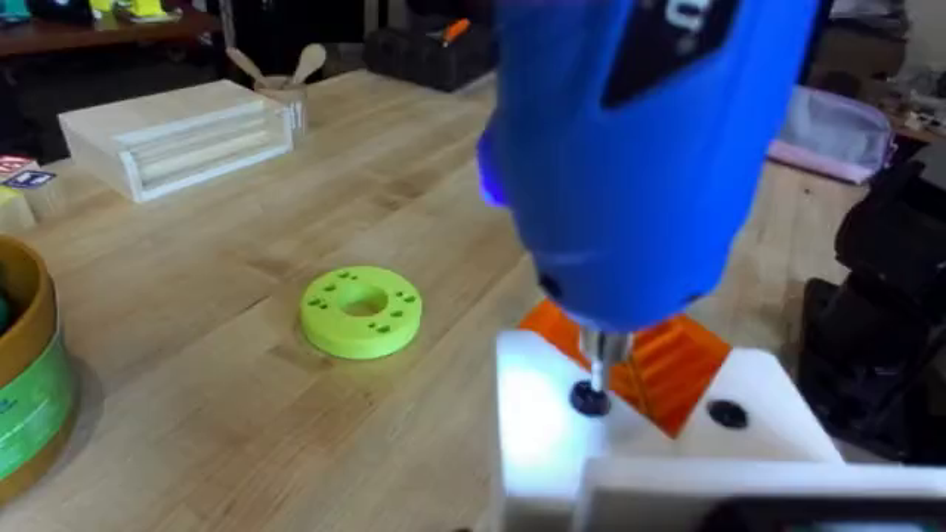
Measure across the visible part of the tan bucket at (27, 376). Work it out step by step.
Actual size ≈ 11.9 cm
Edge pixels: (39, 256), (39, 478)
Size in the image = 478 − 256 = 222 px
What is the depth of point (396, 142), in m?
0.698
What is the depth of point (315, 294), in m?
0.406
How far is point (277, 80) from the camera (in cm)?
67.6
